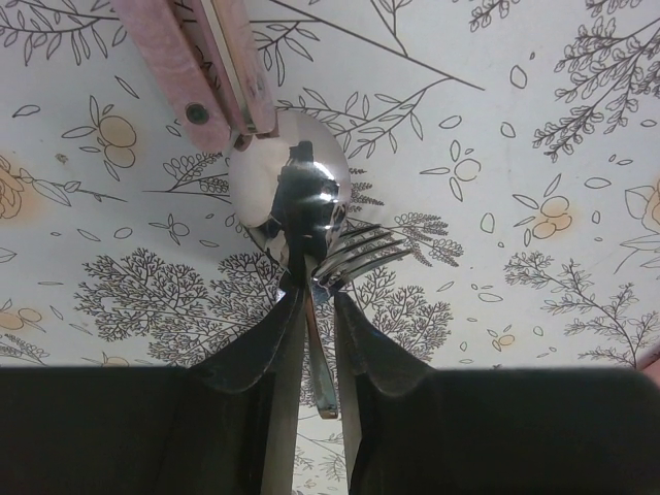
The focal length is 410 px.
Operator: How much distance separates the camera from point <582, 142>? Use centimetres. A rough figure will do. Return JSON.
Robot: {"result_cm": 12}
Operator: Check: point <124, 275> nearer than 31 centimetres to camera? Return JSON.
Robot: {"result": true}
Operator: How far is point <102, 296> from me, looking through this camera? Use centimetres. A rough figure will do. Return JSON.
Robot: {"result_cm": 16}
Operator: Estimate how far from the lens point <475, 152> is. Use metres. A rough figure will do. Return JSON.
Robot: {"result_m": 0.12}
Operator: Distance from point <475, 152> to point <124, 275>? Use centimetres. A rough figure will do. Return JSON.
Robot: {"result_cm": 13}
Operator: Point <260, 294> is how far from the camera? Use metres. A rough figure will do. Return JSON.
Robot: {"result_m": 0.16}
